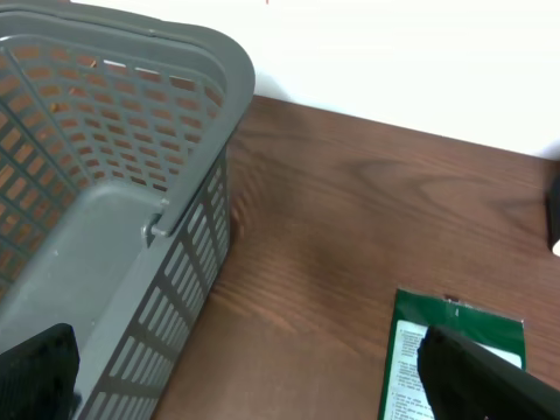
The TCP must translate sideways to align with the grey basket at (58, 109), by 219 mm to the left.
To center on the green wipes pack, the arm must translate right.
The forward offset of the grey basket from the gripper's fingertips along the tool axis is 377 mm.
